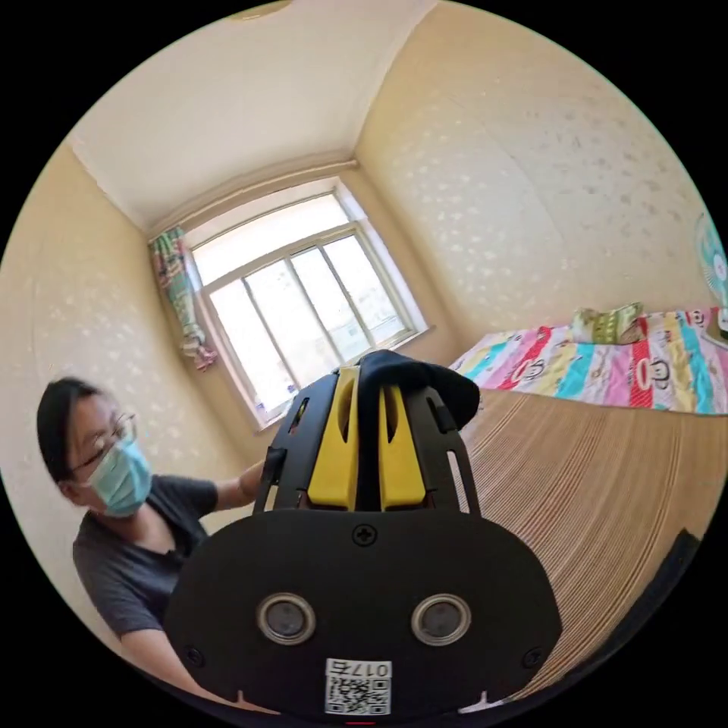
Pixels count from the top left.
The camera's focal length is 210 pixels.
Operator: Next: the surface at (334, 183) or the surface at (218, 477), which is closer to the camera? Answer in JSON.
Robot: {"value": "surface at (218, 477)"}
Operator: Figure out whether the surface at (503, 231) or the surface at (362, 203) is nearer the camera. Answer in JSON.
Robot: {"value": "surface at (503, 231)"}
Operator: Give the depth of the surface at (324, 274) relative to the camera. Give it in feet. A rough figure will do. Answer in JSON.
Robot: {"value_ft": 7}
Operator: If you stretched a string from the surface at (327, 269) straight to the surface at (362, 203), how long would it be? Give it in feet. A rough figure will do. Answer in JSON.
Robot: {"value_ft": 3}
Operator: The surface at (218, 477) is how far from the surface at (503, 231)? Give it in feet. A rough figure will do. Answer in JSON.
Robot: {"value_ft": 9}
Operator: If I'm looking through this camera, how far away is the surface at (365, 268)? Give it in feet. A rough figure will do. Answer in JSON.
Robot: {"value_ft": 7}
